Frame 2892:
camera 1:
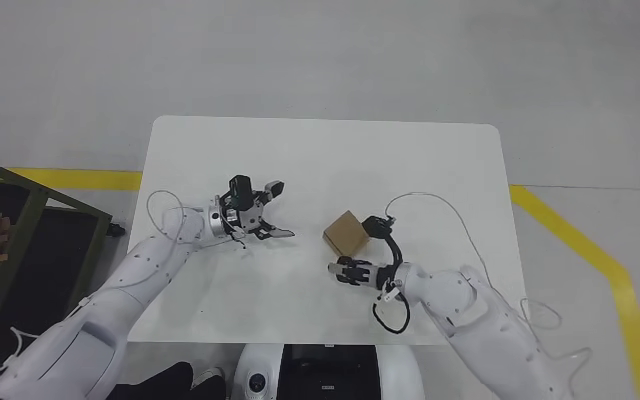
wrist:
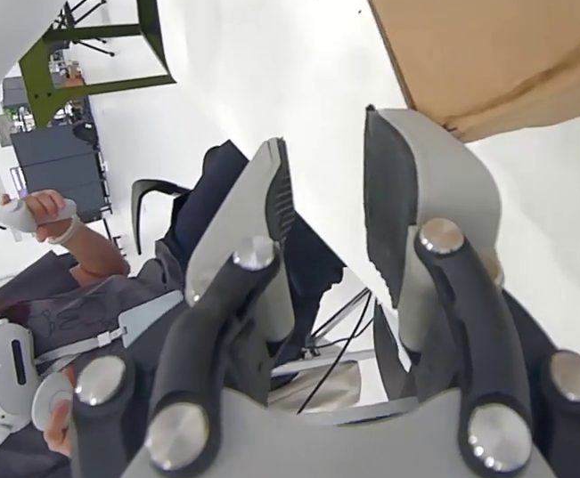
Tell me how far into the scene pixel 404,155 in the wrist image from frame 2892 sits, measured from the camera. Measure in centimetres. Pixel 404,155 in the wrist image from frame 2892 sits about 9.2 cm away.
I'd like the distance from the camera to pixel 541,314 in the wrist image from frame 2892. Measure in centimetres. 18.0 cm.
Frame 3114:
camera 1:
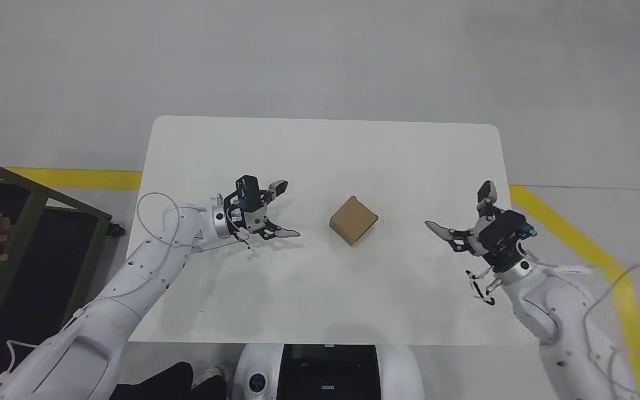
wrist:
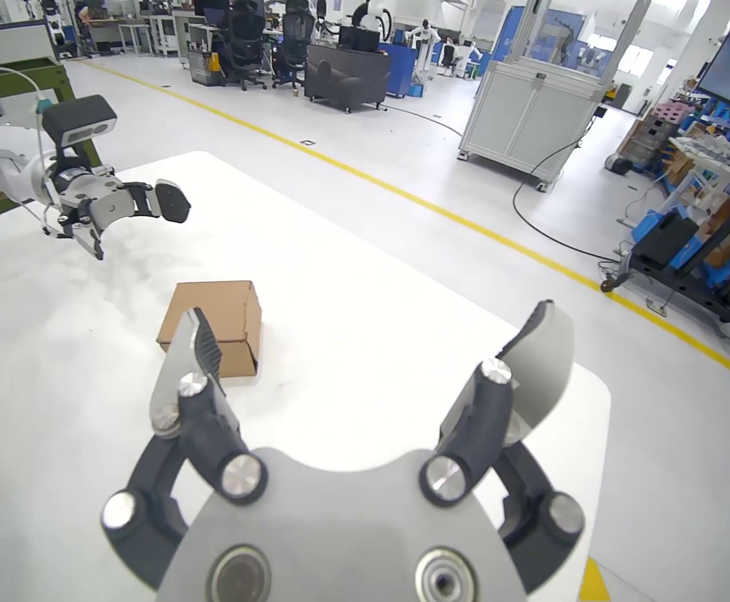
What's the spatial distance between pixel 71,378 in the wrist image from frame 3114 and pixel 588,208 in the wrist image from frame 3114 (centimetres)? Estimated: 336.4 cm.
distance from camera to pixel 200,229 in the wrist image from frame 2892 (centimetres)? The camera is 78.9 cm from pixel 200,229 in the wrist image from frame 2892.
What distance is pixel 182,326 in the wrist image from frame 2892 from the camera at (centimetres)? Depth: 8.0 cm.
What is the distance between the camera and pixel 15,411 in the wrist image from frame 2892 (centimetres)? It's about 69.5 cm away.
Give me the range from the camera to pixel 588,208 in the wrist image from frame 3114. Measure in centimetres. The camera is 238.4 cm from pixel 588,208 in the wrist image from frame 3114.
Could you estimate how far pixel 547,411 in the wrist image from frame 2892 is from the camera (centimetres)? 6.6 cm or so.
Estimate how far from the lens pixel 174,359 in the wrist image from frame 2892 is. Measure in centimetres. About 7.5 cm from the camera.
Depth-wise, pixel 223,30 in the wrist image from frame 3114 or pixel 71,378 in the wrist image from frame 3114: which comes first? Closer: pixel 71,378 in the wrist image from frame 3114
